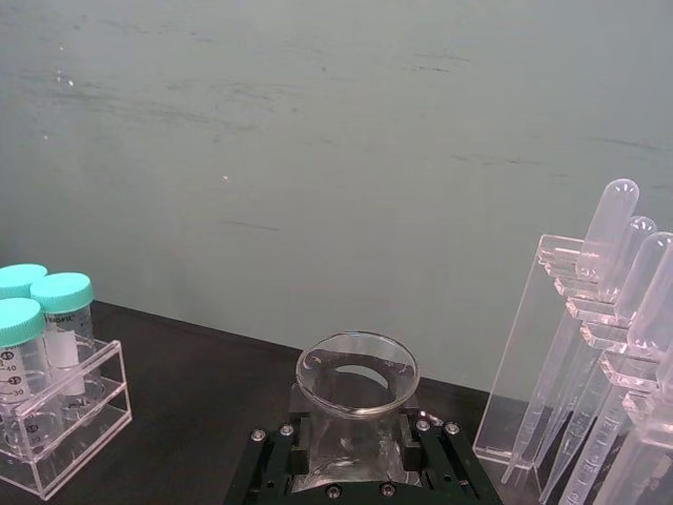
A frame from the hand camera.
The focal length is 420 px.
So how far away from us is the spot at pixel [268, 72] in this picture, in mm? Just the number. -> 675
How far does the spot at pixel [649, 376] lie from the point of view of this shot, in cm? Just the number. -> 14.1
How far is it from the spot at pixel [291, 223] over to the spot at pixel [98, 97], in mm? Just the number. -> 433
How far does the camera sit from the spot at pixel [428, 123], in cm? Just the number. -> 64.4
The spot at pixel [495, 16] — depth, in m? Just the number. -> 0.567
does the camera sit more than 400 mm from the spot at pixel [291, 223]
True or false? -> true
